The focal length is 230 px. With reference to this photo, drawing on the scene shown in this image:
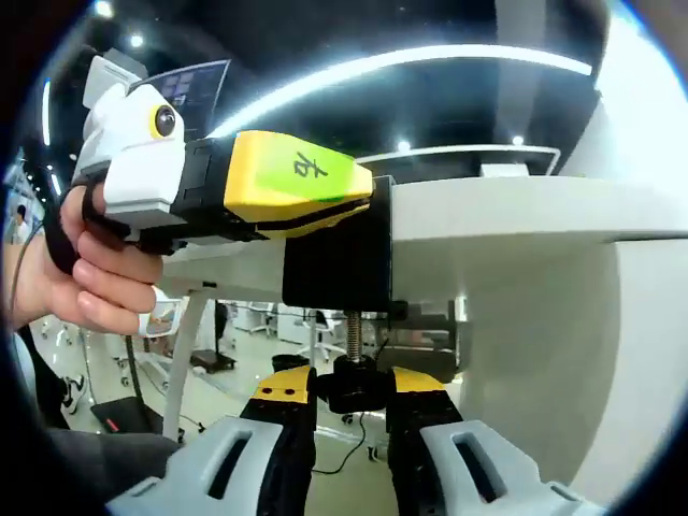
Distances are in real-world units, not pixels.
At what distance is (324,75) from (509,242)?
7.510 ft

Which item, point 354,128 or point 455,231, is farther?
point 354,128

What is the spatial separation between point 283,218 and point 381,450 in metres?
1.072

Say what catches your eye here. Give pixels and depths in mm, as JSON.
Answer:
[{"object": "counter", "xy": [517, 215], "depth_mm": 68}]

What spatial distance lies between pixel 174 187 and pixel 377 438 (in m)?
1.153

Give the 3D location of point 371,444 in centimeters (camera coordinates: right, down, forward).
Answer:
(7.3, 82.6, 76.2)

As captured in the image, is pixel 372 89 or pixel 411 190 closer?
pixel 411 190

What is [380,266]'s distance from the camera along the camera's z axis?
83 mm

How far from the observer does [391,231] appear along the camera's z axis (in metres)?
0.086

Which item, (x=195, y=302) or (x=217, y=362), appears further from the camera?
(x=217, y=362)

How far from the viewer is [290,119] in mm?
2547

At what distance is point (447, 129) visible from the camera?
2549 mm

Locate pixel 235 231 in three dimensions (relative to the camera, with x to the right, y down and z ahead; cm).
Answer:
(-4.6, -1.1, 7.9)

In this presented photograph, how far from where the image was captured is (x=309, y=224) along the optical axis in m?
0.085

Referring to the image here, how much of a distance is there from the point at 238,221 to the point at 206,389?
5.727 feet

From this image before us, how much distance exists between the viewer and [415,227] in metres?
0.084

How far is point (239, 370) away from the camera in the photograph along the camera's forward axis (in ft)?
5.439

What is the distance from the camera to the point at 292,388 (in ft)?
0.260
